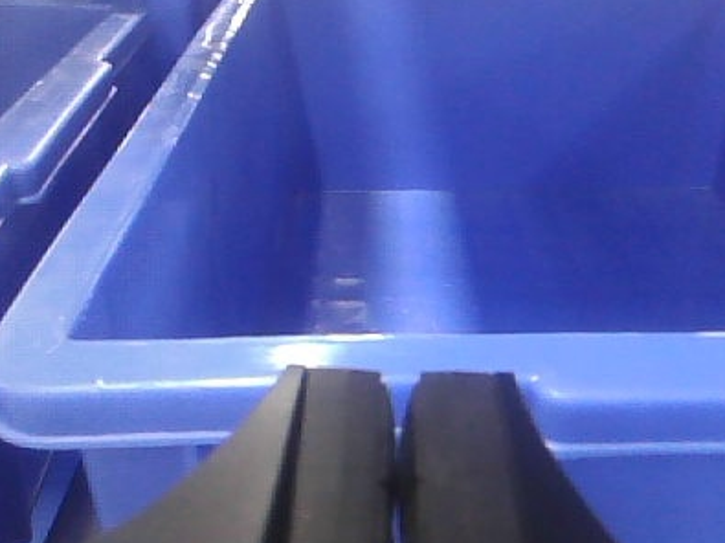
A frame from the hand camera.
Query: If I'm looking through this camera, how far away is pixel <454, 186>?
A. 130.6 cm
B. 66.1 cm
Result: B. 66.1 cm
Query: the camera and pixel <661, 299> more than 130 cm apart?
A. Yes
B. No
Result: B. No
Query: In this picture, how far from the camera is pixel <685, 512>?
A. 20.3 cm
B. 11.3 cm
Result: A. 20.3 cm
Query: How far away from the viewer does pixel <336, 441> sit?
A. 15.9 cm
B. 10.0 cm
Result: B. 10.0 cm
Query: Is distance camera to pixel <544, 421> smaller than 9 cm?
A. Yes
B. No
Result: B. No
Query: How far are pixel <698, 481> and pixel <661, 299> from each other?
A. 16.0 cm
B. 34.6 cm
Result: B. 34.6 cm
